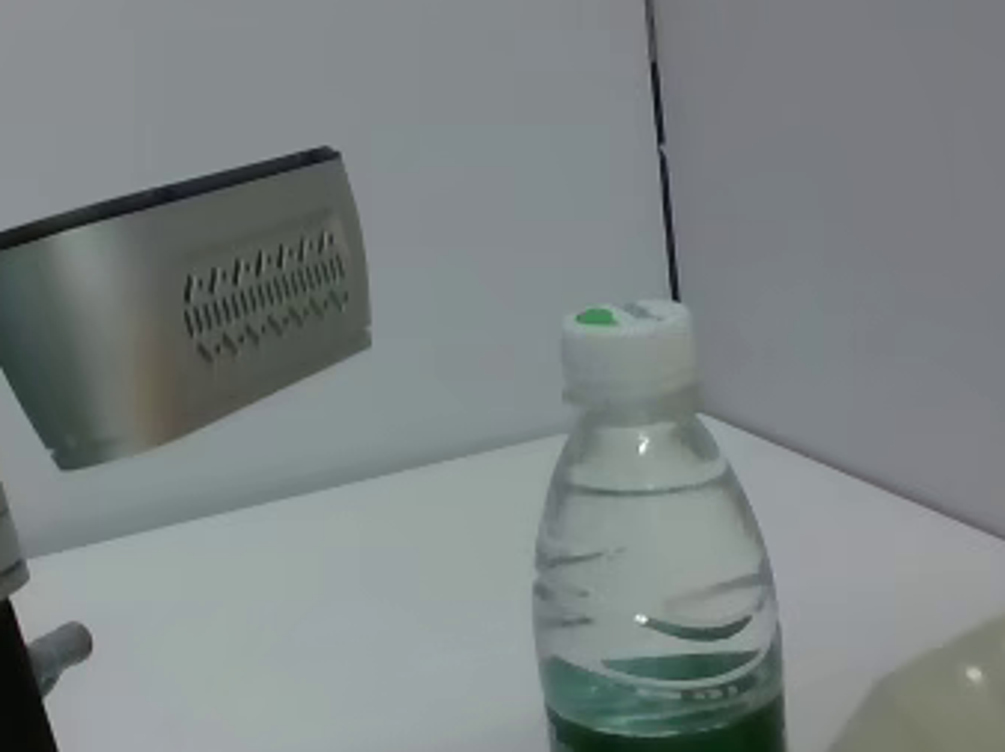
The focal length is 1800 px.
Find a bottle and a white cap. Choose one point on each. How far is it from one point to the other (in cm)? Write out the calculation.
Bottle: at (658, 622), depth ~ 42.8 cm
White cap: at (631, 349), depth ~ 41.8 cm
Offset in the image plane ~ 6.5 cm
Depth offset = 42.8 - 41.8 = 1.0 cm
Distance = sqrt(offset in the image plane**2 + depth offset**2) = sqrt(6.5**2 + 1.0**2) = 6.6 cm
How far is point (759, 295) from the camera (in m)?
0.88
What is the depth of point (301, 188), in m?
0.39
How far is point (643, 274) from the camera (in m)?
0.95
